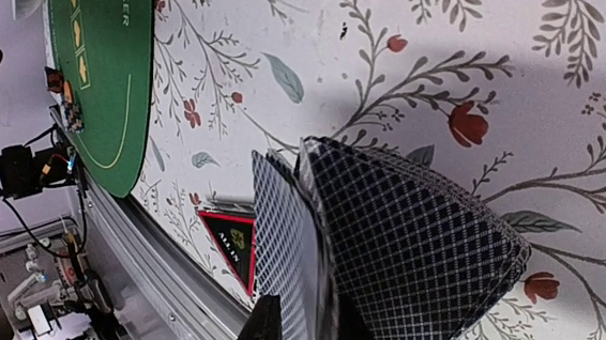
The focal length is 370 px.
The lateral correction needed for the red-black triangle token seen at (x=233, y=231) is to the left.
The axial distance from the jaws to the red-black triangle token seen at (x=233, y=231) is 78 mm.
